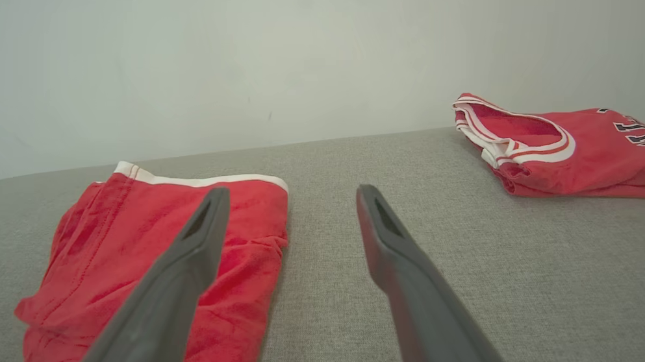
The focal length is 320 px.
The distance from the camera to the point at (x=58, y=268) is 19.5 centimeters.
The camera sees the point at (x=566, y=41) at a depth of 54.2 centimeters.
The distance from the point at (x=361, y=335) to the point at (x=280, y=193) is 13.1 centimeters.
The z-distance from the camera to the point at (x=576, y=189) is 26.5 centimeters.
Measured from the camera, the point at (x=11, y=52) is 58.7 centimeters away.
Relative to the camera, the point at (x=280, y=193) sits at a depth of 27.4 centimeters.
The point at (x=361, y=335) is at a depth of 19.3 centimeters.
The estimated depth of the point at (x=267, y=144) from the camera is 65.1 centimeters.
